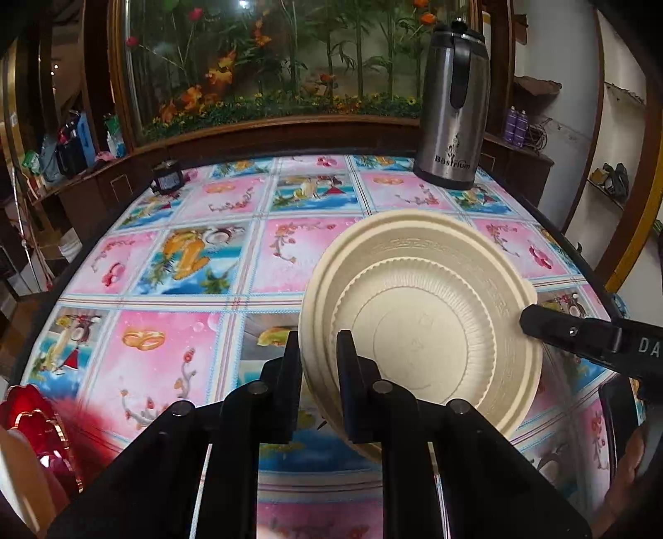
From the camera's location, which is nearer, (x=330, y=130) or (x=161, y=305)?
(x=161, y=305)

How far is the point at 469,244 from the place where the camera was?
0.148 metres

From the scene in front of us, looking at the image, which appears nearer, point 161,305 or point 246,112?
point 161,305

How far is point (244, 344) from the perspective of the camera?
7.57 inches

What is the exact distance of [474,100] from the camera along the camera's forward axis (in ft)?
0.948

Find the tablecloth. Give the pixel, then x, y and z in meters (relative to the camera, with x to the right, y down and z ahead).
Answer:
(174,257), at (-0.175, -0.017, 0.276)

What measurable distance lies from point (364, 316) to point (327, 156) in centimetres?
43.8

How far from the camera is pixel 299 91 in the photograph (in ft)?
3.246

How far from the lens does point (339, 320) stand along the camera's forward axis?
149 millimetres

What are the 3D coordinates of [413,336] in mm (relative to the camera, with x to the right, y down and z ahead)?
(61, 42, 154)

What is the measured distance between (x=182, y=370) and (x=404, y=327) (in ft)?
0.557

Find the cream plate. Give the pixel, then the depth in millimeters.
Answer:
(422, 315), 161 millimeters

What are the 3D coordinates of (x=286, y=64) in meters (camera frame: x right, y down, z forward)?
(-0.148, -0.961, 0.891)

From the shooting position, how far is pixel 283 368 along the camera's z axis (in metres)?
0.091

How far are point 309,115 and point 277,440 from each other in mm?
1266

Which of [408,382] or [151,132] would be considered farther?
[151,132]

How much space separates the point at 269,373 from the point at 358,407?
0.036 meters

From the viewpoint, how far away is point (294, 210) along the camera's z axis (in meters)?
0.341

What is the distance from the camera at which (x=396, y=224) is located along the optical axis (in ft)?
0.501
